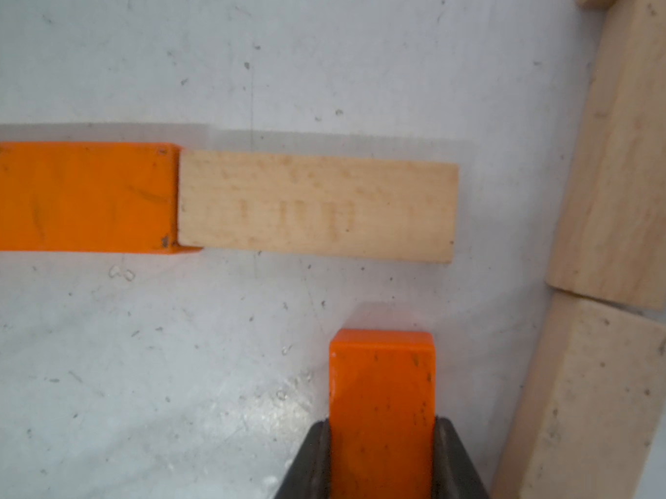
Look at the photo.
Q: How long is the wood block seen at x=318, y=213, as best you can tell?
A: 0.076m
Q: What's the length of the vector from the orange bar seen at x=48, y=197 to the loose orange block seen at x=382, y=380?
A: 0.105m
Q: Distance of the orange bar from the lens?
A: 0.092m
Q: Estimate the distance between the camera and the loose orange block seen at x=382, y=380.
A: 0.085m
